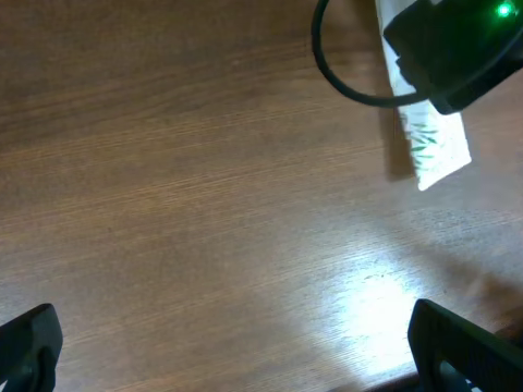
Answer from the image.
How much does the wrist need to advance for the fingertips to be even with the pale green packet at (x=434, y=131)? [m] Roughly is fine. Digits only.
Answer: 0.26
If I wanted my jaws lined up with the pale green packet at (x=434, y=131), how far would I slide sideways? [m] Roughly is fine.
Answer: right 0.19
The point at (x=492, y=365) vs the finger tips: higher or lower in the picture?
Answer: lower
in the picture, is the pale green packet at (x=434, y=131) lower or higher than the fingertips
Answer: higher
